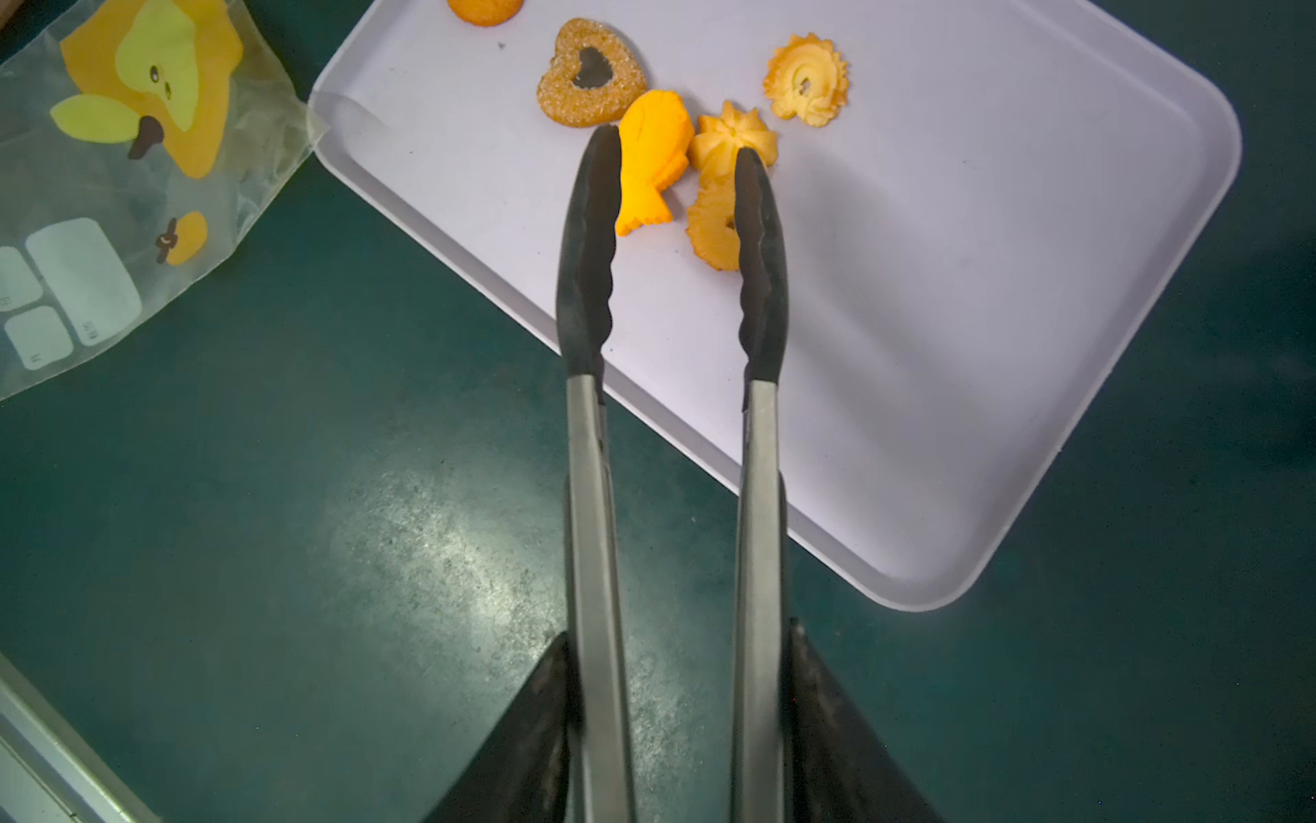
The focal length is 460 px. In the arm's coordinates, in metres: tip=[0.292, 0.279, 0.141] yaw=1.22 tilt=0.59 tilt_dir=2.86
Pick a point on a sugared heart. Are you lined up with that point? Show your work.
Sugared heart: pixel (591, 73)
Going straight down, the gripper lands at: (689, 550)
Offset right in the picture ≈ -0.048 m
Offset up in the picture ≈ 0.219 m
Picture right, in the arm's axes = (cos(yaw), sin(yaw)) = (cos(1.22), sin(1.22)) = (0.344, 0.939)
Picture up, in the arm's axes = (-sin(yaw), cos(yaw)) = (-0.939, 0.344)
Move = offset right × picture right + offset up × picture up = -0.048 × (0.344, 0.939) + 0.219 × (-0.939, 0.344) = (-0.222, 0.030) m
Goal = tip + move = (0.292, 0.279) + (-0.222, 0.030) = (0.070, 0.309) m
Distance to move = √((-0.222)² + 0.030²) = 0.224 m
Lined up (within 0.02 m)? 0.224 ≥ 0.02, so no
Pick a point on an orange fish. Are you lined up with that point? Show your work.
Orange fish: pixel (651, 161)
Going straight down, the gripper lands at: (689, 550)
Offset right in the picture ≈ -0.017 m
Offset up in the picture ≈ 0.168 m
Picture right, in the arm's axes = (cos(yaw), sin(yaw)) = (cos(1.22), sin(1.22)) = (0.344, 0.939)
Picture up, in the arm's axes = (-sin(yaw), cos(yaw)) = (-0.939, 0.344)
Move = offset right × picture right + offset up × picture up = -0.017 × (0.344, 0.939) + 0.168 × (-0.939, 0.344) = (-0.164, 0.042) m
Goal = tip + move = (0.292, 0.279) + (-0.164, 0.042) = (0.128, 0.321) m
Distance to move = √((-0.164)² + 0.042²) = 0.169 m
Lined up (within 0.02 m)? 0.169 ≥ 0.02, so no
